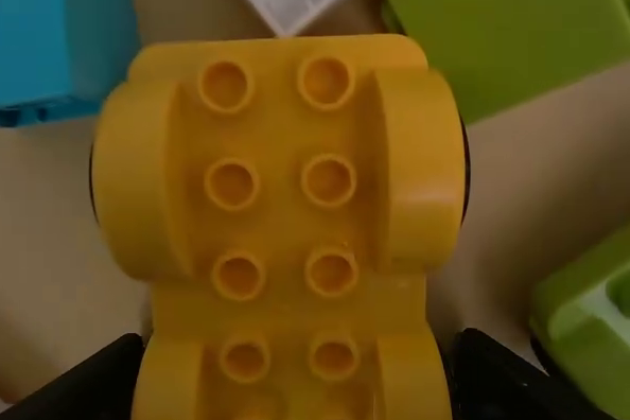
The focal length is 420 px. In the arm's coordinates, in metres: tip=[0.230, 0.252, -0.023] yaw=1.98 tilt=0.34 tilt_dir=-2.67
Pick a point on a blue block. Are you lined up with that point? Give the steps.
Blue block: at (44, 28)
Spot straight below the gripper: (301, 354)
Offset right in the image ≈ -0.039 m
Offset up in the image ≈ 0.065 m
Image right, in the arm's axes = (cos(yaw), sin(yaw)) = (cos(1.98), sin(1.98)) = (-0.398, 0.917)
Image up, in the arm's axes = (-sin(yaw), cos(yaw)) = (-0.917, -0.398)
Move = offset right × image right + offset up × image up = -0.039 × (-0.398, 0.917) + 0.065 × (-0.917, -0.398) = (-0.044, -0.062) m
Goal = tip + move = (0.230, 0.252) + (-0.044, -0.062) = (0.186, 0.190) m
Length of the move = √((-0.044)² + (-0.062)²) = 0.076 m
Lined up (within 0.02 m)? 0.076 ≥ 0.02, so no
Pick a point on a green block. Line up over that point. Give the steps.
Green block: at (515, 22)
Spot straight below the gripper: (301, 354)
Offset right in the image ≈ 0.035 m
Offset up in the image ≈ 0.066 m
Image right, in the arm's axes = (cos(yaw), sin(yaw)) = (cos(1.98), sin(1.98)) = (-0.398, 0.917)
Image up, in the arm's axes = (-sin(yaw), cos(yaw)) = (-0.917, -0.398)
Move = offset right × image right + offset up × image up = 0.035 × (-0.398, 0.917) + 0.066 × (-0.917, -0.398) = (-0.074, 0.006) m
Goal = tip + move = (0.230, 0.252) + (-0.074, 0.006) = (0.156, 0.258) m
Length of the move = √((-0.074)² + 0.006²) = 0.074 m
Lined up already (within 0.02 m)? 0.074 ≥ 0.02, so no
